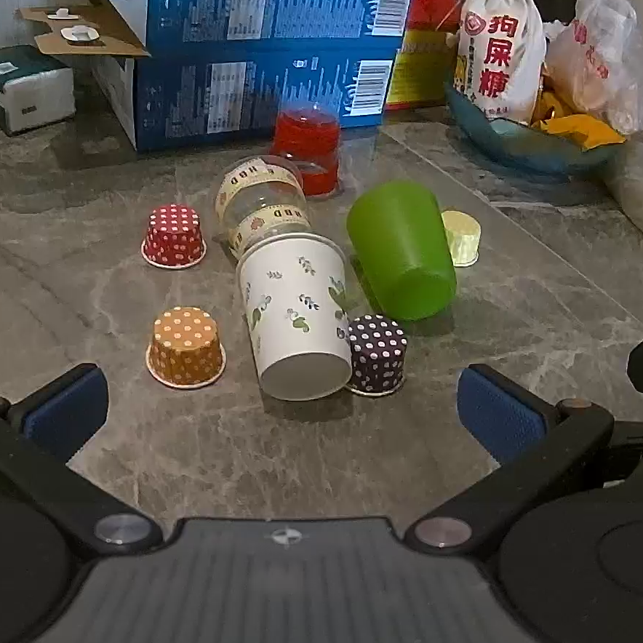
The true width of the white paper cup at (x=291, y=278) is 2 inches.
In the comparison between the green cup at (x=396, y=232) and the white paper cup at (x=291, y=278), the closer to the camera is the white paper cup.
The actual distance between the red cup at (x=174, y=242) and the green cup at (x=396, y=232) is close to 6 inches.
The longest visible dimension of the green cup at (x=396, y=232) is 4 inches.
The true length of the white paper cup at (x=291, y=278), not its pixel size, is 4 inches.
